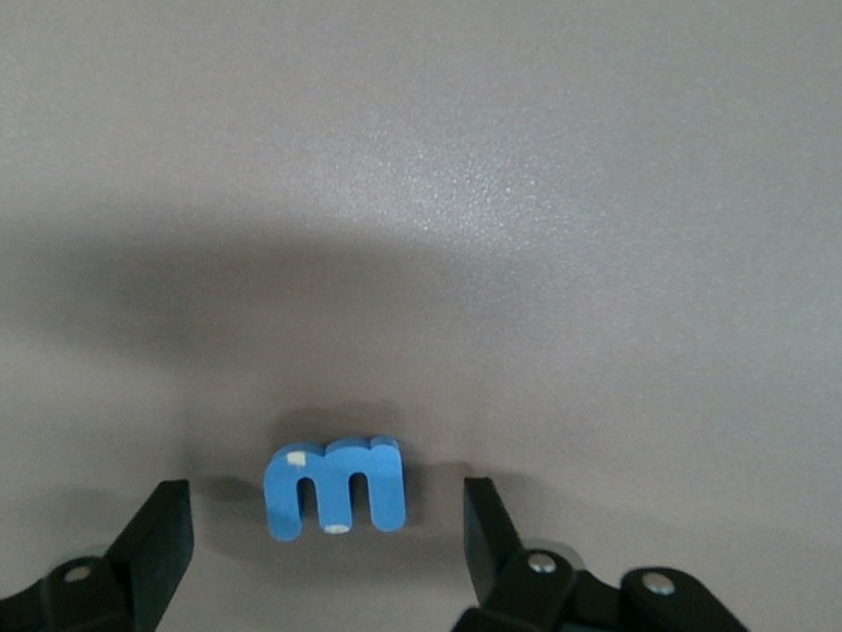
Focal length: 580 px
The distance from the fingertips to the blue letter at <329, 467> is 2 cm.
